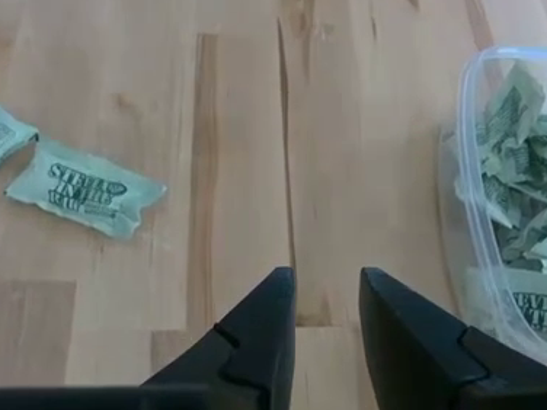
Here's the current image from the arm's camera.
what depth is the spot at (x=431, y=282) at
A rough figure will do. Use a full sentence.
By my estimate, the spot at (x=431, y=282) is 8 inches from the camera.
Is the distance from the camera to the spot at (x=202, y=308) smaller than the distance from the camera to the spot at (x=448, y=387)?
no
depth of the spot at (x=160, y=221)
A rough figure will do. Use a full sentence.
The distance between the lens and the spot at (x=160, y=221) is 8 inches.
